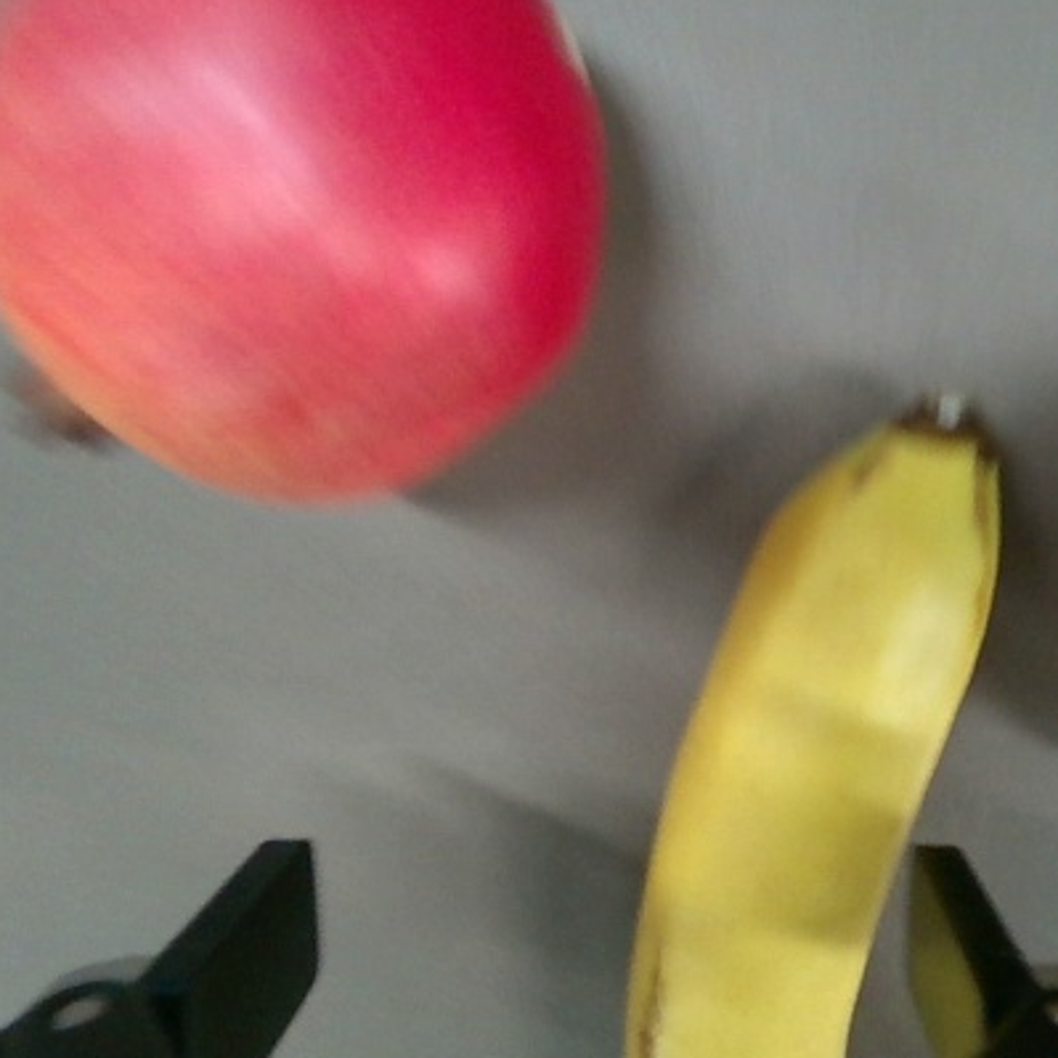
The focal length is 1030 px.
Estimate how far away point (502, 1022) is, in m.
0.20
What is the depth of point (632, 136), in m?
0.17
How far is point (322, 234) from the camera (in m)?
0.10
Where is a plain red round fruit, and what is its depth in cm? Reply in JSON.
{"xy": [271, 131], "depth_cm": 10.2}
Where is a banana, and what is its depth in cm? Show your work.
Pixel: (841, 664)
Endpoints: (683, 740), (918, 804)
Apparent span = sqrt((918 - 683)**2 + (804 - 740)**2) = 244 px
Actual span ~ 3.6 cm
Distance from the camera = focal length * actual span / apparent span = 1030 * 3.6 / 244 = 15.2 cm
